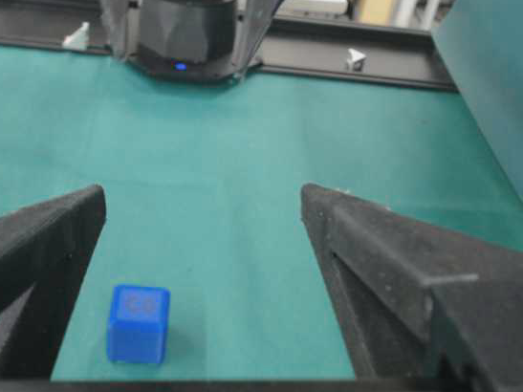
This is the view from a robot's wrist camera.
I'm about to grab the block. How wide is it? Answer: 0.038 m
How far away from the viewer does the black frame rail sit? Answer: 0.842 m
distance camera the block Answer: 0.401 m
